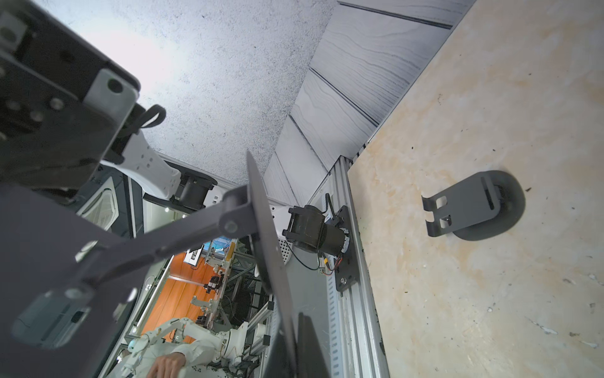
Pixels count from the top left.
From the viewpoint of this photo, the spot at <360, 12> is 45.3 cm away.
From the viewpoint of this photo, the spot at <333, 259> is 51.1 cm away.
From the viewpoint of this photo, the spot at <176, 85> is 56.3 cm away.
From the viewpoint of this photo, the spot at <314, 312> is 52.5 cm away.
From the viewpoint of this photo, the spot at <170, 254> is 8.5 cm away.
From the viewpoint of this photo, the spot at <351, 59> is 50.8 cm away.
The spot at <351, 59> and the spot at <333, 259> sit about 45.1 cm from each other.
